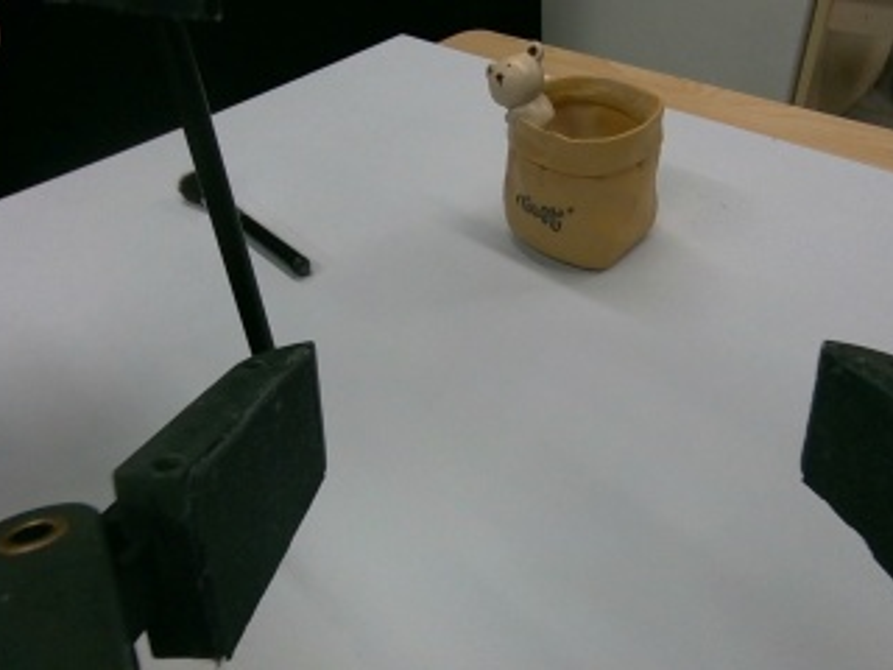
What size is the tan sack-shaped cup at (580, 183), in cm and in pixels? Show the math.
Physical size ~ 10.1 cm
Endpoints: (574, 264), (590, 78)
Size in pixels = sqrt((590 - 574)**2 + (264 - 78)**2) = 187 px
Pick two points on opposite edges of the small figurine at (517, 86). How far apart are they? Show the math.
Physical size ~ 2.4 cm
Endpoints: (492, 91), (541, 83)
Size in pixels = sqrt((541 - 492)**2 + (91 - 83)**2) = 50 px
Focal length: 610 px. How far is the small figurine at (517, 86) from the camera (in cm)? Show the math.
Distance from the camera = focal length * physical size / size in pixels = 610 * 2.4 / 50 = 29.3 cm
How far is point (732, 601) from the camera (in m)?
0.201
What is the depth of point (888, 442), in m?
0.084
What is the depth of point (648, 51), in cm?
147.2
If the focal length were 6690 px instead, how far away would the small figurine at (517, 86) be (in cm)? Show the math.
Distance from the camera = focal length * physical size / size in pixels = 6690 * 2.4 / 50 = 321.1 cm
